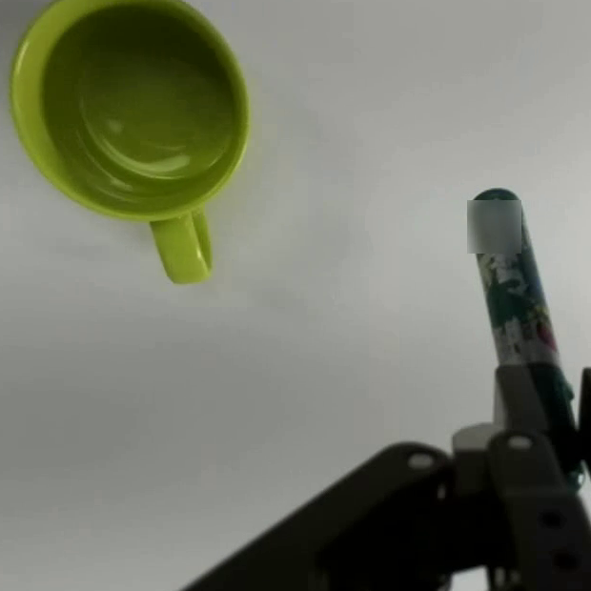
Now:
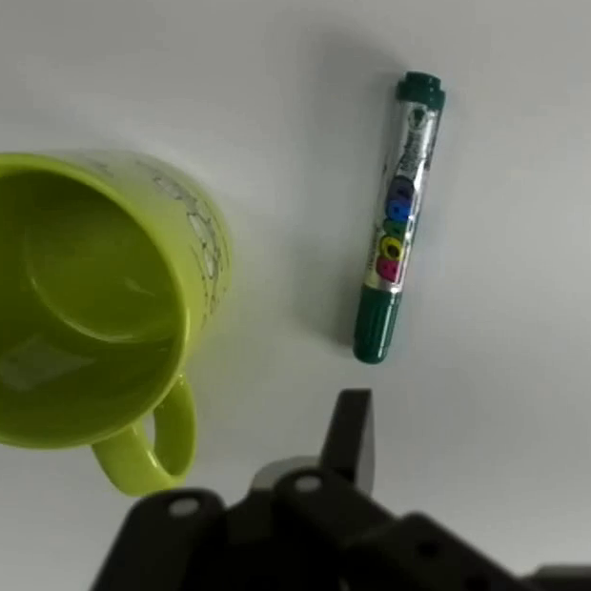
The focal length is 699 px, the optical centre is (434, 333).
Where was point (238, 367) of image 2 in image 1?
[242, 215]
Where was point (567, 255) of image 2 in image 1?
[508, 152]
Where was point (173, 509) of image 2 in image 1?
on the gripper
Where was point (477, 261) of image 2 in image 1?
[439, 148]
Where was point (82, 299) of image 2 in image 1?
[121, 140]
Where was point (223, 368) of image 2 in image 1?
[229, 214]
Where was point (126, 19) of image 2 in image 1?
out of view
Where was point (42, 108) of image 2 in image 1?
out of view
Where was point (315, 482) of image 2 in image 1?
on the gripper
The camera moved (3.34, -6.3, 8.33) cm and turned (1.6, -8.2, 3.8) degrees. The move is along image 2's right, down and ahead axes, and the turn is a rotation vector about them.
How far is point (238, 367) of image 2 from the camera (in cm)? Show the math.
Match in image 1: (242, 215)
Lens distortion: small
Without the rotation = (242, 215) rotated by (-1.6, 8.2, -3.8) degrees = (340, 247)
Disparity in y = 247 - 367 = -120 px
Pixels from centre = 247 - 333 = -86 px
Depth = (focal length * move down - pixels from centre * move ahead) / disparity = (699 * (-6.3) - (-86) * 8.33) / (-120) = (-4403.7 - (-716.38)) / (-120) = -3687.32 / (-120) = 30.7 cm
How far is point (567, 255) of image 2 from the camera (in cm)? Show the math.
Match in image 1: (508, 152)
Lens distortion: small
Without the rotation = (508, 152) rotated by (-1.6, 8.2, -3.8) degrees = (599, 161)
Disparity in y = 161 - 255 = -94 px
Pixels from centre = 161 - 333 = -172 px
Depth = (focal length * move down - pixels from centre * move ahead) / disparity = (699 * (-6.3) - (-172) * 8.33) / (-94) = (-4403.7 - (-1432.76)) / (-94) = -2970.94 / (-94) = 31.6 cm
